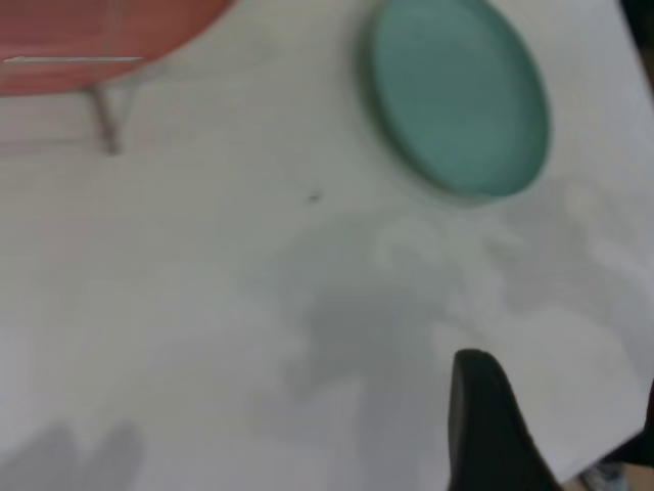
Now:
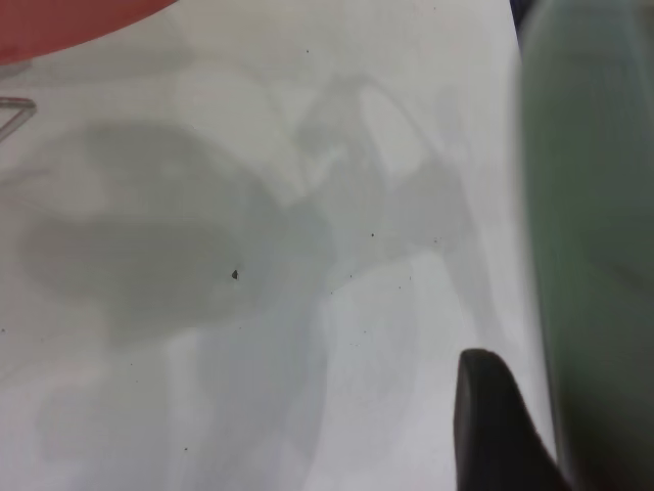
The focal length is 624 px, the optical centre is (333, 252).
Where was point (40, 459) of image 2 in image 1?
[191, 306]
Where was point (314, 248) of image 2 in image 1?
[385, 188]
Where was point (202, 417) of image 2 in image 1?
[299, 297]
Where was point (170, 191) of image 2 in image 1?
[265, 150]
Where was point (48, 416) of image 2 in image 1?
[194, 282]
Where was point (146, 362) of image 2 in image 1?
[256, 257]
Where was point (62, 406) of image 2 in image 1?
[203, 277]
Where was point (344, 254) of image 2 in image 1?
[415, 193]
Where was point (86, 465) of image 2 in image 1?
[220, 315]
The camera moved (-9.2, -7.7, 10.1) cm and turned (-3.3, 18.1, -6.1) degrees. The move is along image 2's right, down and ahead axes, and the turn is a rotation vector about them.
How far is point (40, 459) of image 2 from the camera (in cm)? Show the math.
Match in image 1: (191, 306)
Lens distortion: small
With the camera's turn undone = (191, 306) rotated by (3.3, -18.1, 6.1) degrees = (-44, 246)
Disparity in y = 246 - 459 = -213 px
Pixels from centre = 246 - 252 = -6 px
Depth = (focal length * move down - pixels from centre * move ahead) / disparity = (624 * (-7.7) - (-6) * 10.1) / (-213) = (-4804.8 - (-60.6)) / (-213) = -4744.2 / (-213) = 22.3 cm
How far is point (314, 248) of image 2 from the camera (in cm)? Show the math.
Match in image 1: (385, 188)
Lens distortion: small
With the camera's turn undone = (385, 188) rotated by (3.3, -18.1, 6.1) degrees = (194, 145)
Disparity in x = 194 - 314 = -120 px
Pixels from centre = 194 - 333 = -139 px
Depth = (focal length * move right - pixels from centre * move ahead) / disparity = (624 * (-9.2) - (-139) * 10.1) / (-120) = (-5740.8 - (-1403.9)) / (-120) = -4336.9 / (-120) = 36.1 cm
